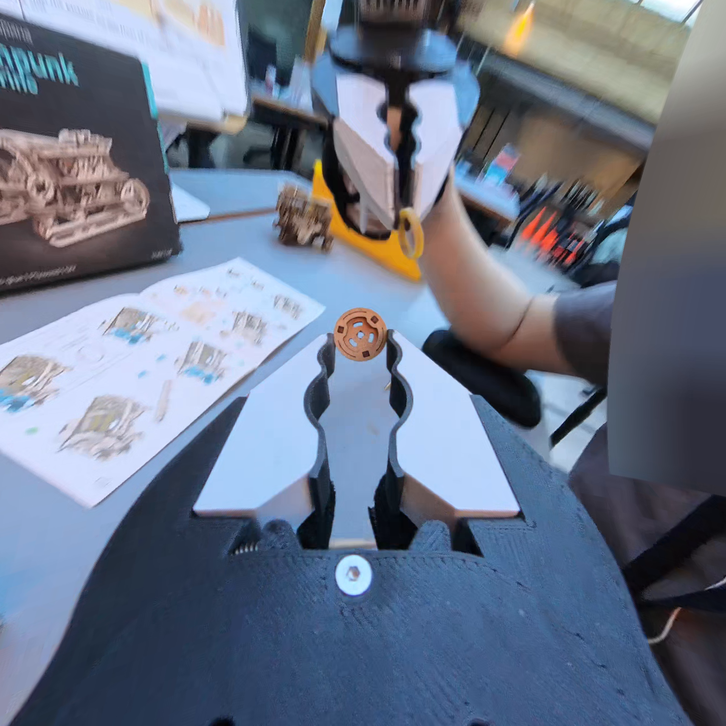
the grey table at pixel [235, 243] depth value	45.6 centimeters.
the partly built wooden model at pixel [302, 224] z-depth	49.8 centimeters.
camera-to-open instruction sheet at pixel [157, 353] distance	25.9 centimeters.
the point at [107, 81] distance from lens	25.1 centimeters.
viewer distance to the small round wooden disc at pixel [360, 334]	15.3 centimeters.
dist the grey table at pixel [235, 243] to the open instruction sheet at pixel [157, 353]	26.1 centimeters.
